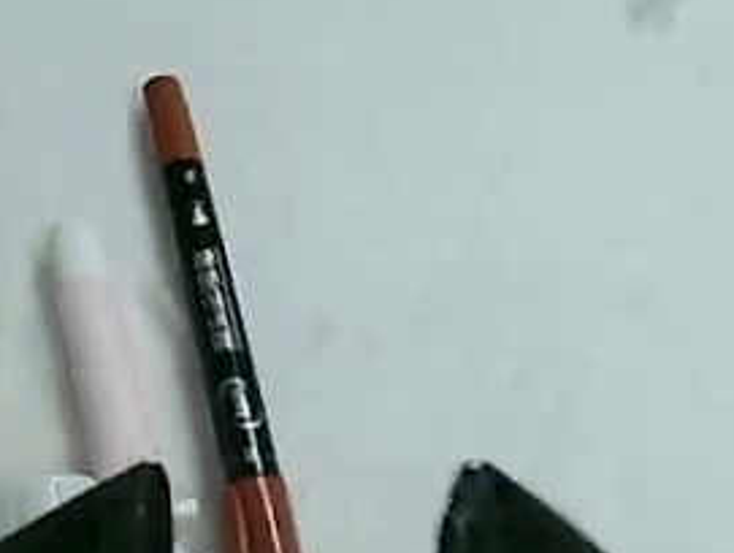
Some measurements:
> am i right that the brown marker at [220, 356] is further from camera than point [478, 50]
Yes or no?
No.
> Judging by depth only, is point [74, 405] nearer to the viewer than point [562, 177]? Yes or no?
Yes.
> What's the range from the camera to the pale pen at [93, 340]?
About 0.287 meters.
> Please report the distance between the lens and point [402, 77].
About 0.361 meters.
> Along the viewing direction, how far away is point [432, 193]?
About 0.340 meters.
